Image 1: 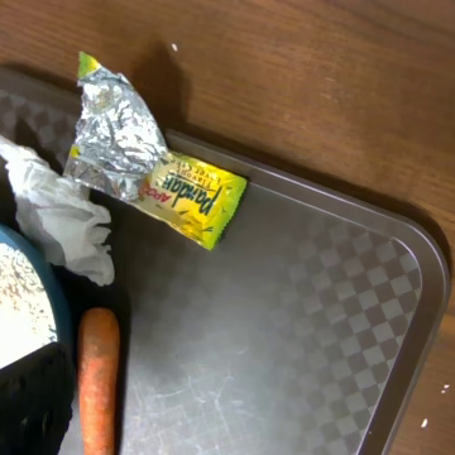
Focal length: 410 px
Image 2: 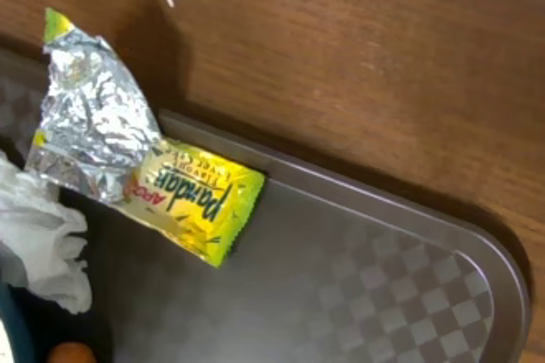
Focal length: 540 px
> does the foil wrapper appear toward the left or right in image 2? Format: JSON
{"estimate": "left"}
